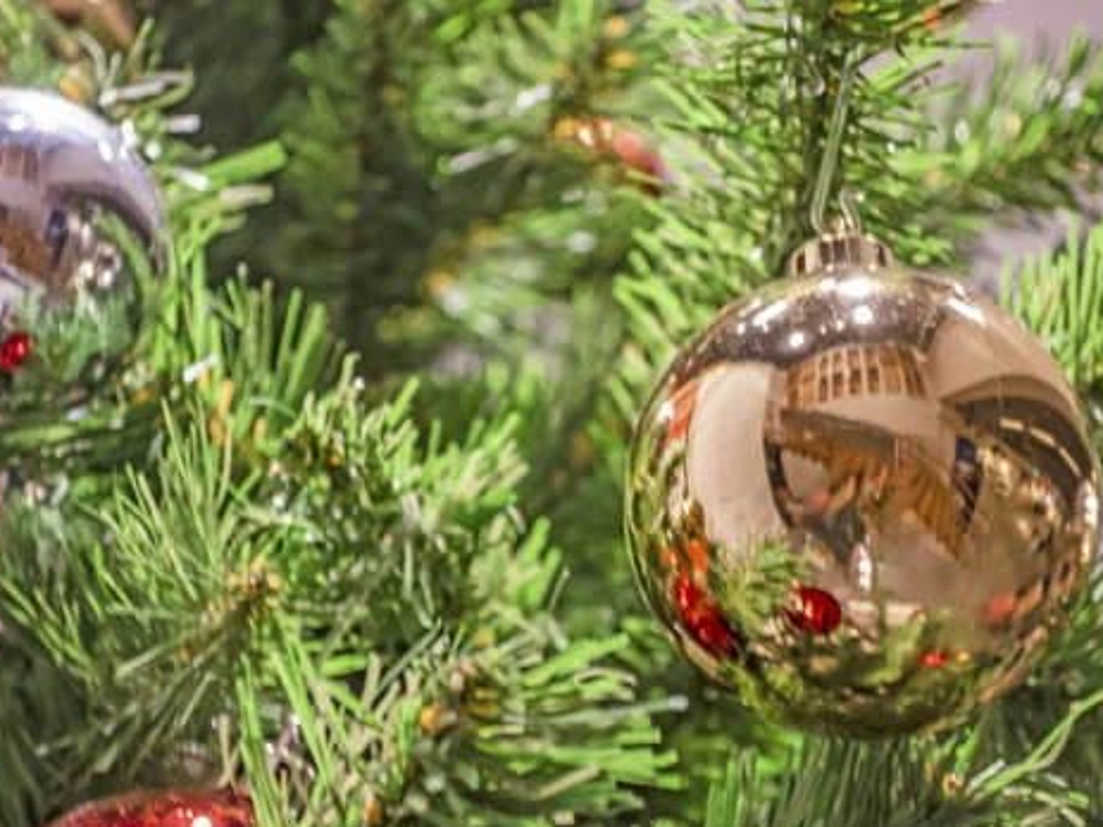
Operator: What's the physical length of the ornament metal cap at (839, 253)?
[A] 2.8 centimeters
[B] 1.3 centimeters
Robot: B
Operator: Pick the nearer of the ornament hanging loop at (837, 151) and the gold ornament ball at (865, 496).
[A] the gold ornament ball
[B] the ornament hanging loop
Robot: A
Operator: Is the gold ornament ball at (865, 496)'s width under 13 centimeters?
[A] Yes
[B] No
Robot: A
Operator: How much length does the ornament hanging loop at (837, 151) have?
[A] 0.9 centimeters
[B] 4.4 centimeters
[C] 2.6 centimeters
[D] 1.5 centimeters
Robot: C
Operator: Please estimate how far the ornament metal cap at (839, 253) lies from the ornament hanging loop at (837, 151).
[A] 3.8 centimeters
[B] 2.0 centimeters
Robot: B
